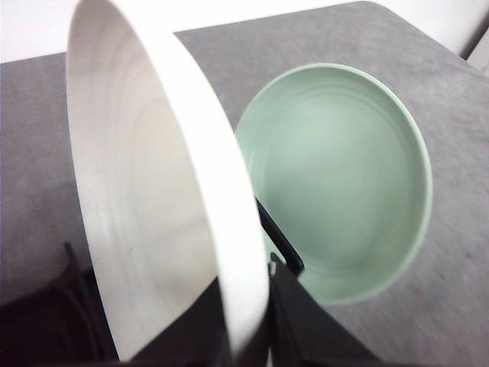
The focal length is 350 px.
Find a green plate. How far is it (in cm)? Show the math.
Location: (344, 176)
Opposite edges: (290, 70), (396, 276)
Apparent size = √((396 − 290)² + (276 − 70)²) = 232 px
Physical size ≈ 18.4 cm
Distance from the camera = focal length × physical size / apparent size = 350 × 18.4 / 232 = 27.8 cm
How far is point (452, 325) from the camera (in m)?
0.35
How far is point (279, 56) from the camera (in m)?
0.59
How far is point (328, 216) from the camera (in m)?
0.31
